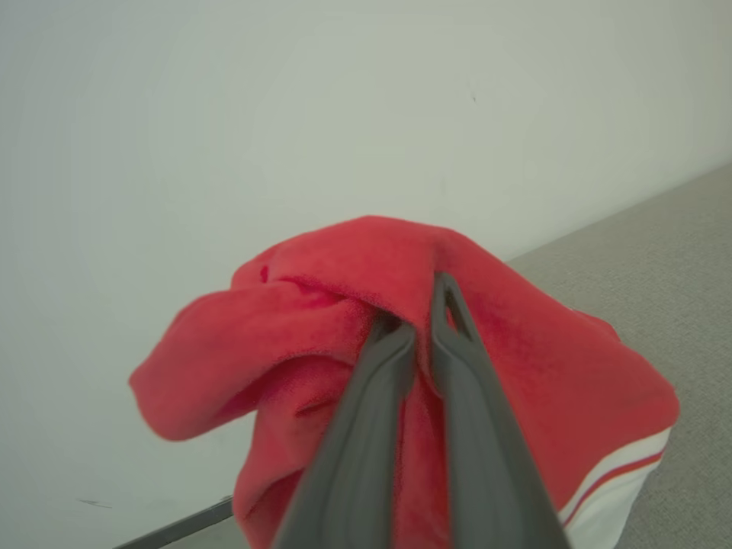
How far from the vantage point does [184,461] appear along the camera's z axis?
72.5cm

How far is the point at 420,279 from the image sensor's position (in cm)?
9.7

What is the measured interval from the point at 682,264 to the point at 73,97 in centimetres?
68.4

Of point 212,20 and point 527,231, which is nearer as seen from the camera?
point 212,20

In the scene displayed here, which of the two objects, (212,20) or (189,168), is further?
(189,168)

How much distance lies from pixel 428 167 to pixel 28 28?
1.475 feet

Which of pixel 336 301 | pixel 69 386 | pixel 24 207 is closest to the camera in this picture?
pixel 336 301

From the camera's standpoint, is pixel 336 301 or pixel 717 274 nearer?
pixel 336 301

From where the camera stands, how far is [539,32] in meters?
0.467

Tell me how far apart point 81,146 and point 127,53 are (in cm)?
11.6

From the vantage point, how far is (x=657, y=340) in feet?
1.062

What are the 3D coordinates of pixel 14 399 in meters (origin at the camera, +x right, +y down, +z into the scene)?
(-0.513, 0.182, 0.591)

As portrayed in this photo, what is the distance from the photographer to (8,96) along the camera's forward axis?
404 mm

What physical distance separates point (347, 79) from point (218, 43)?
0.142 metres

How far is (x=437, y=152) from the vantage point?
526 millimetres

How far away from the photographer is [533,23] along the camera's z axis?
46.2 centimetres

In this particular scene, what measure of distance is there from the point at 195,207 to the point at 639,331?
1.714 feet

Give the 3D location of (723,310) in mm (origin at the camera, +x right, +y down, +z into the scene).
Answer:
(342, 35, 328)

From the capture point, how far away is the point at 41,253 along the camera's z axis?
1.635ft

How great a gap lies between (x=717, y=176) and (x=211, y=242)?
735 millimetres

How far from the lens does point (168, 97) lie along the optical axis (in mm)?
439

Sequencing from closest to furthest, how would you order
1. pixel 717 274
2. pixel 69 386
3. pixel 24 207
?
pixel 717 274, pixel 24 207, pixel 69 386

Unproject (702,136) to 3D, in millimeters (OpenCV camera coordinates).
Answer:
(575, -236, 588)
